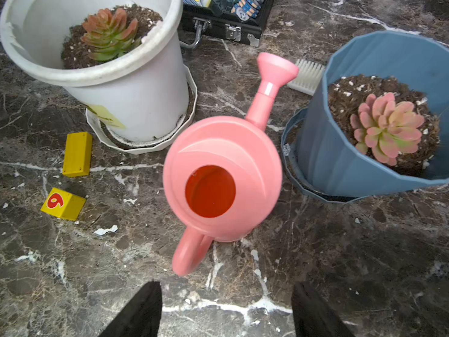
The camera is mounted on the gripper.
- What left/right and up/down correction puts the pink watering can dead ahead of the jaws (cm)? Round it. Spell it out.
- Left: zero centimetres, then up: three centimetres
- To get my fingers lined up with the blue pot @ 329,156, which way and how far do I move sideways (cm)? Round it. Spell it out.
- Right: nine centimetres
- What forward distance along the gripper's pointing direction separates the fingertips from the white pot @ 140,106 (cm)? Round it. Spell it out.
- Seventeen centimetres
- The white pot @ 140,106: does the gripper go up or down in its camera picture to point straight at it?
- Up
